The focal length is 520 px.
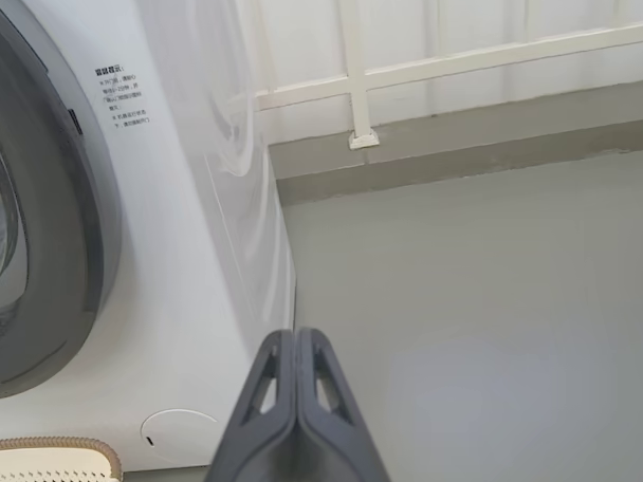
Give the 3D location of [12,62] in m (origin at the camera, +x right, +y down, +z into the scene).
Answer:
(-0.196, -0.114, 0.315)

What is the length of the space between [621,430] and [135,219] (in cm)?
55.1

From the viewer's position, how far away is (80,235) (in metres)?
0.377

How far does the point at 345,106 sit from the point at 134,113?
0.901 metres

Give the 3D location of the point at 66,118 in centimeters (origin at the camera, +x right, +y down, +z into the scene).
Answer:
(-17.4, -8.3, 34.0)

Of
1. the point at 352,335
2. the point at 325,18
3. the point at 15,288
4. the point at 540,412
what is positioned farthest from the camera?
the point at 325,18

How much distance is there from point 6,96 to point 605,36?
1.168m

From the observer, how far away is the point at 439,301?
0.824 m

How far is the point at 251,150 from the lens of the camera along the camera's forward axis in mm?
620

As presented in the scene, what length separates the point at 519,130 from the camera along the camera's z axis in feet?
3.784

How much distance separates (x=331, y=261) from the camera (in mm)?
975

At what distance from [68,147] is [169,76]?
0.299 ft

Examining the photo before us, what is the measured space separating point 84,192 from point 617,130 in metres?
1.109

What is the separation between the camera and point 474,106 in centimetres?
128.1

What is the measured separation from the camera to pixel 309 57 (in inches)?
44.56

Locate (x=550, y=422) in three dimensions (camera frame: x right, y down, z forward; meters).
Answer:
(0.259, 0.206, 0.602)

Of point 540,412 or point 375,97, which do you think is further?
point 375,97

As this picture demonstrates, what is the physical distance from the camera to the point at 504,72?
124.0 centimetres

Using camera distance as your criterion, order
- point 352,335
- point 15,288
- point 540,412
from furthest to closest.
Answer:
1. point 352,335
2. point 540,412
3. point 15,288

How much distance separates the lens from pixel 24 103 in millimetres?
328

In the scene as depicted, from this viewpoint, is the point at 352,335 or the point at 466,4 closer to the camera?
the point at 352,335

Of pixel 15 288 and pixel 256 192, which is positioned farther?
pixel 256 192

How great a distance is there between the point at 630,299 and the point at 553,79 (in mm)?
688
